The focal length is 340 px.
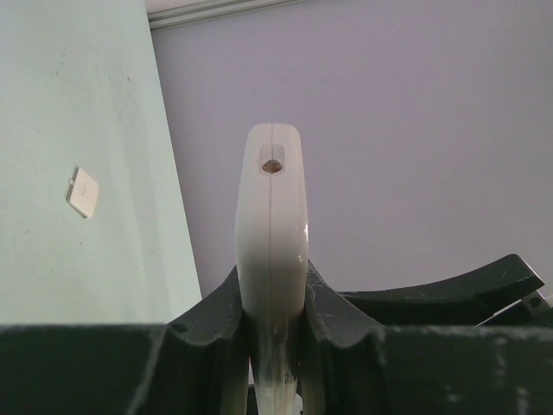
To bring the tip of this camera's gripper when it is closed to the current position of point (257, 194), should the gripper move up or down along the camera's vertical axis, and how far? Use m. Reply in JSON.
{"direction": "up", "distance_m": 0.022}

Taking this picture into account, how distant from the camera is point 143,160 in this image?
21.52 inches

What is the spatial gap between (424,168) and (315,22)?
417 mm

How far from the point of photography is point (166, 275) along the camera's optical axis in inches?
22.04

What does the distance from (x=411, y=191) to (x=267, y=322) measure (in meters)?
0.75

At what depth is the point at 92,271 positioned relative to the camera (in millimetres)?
361

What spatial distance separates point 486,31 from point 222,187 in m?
0.69

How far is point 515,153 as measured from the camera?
762mm

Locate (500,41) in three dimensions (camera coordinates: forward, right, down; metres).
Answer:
(0.754, 0.500, -0.379)

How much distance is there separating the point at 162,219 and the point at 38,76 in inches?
11.78

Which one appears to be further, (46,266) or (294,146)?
(46,266)

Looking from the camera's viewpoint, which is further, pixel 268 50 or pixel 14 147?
pixel 268 50

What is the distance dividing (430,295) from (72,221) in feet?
1.10

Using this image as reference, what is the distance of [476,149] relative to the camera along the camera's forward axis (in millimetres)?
764

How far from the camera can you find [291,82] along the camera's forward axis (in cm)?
77.3

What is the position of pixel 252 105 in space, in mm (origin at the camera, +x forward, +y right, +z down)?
(777, -61, -242)

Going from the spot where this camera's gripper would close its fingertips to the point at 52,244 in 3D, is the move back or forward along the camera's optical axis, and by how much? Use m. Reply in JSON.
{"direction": "forward", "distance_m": 0.158}

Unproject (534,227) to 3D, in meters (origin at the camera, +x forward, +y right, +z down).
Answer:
(0.768, 0.587, 0.041)

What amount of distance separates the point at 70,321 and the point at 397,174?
679 millimetres

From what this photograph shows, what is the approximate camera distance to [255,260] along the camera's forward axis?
0.08 metres

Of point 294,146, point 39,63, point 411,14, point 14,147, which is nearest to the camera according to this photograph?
point 294,146

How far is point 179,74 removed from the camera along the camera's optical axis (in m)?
0.78

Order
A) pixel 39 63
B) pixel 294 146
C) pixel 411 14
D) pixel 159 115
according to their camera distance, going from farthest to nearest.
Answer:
pixel 411 14 > pixel 159 115 > pixel 39 63 > pixel 294 146

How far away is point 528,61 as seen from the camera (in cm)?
75.5

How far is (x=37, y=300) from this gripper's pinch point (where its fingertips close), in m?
0.24

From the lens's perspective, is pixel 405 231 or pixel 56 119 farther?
pixel 405 231

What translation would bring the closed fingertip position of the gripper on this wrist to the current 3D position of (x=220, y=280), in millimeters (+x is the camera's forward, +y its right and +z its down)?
(645, -136, 148)
